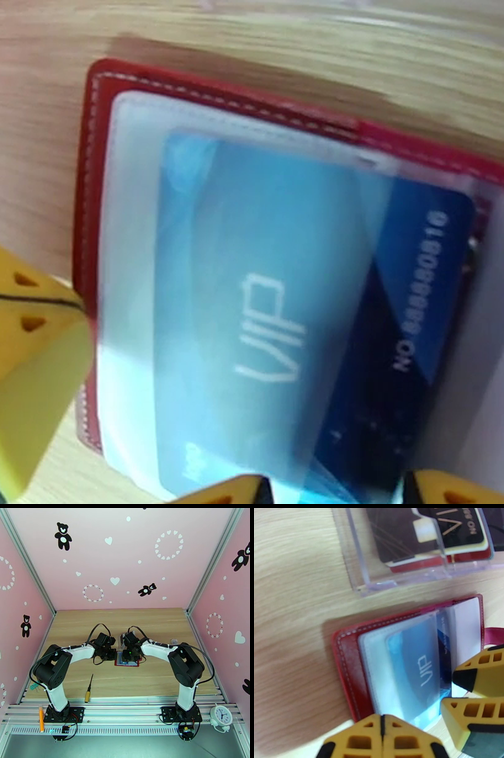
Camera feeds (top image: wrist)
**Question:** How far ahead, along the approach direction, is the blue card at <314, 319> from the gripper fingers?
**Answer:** About 0.014 metres

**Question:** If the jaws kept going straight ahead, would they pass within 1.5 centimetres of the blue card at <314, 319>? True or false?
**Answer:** False

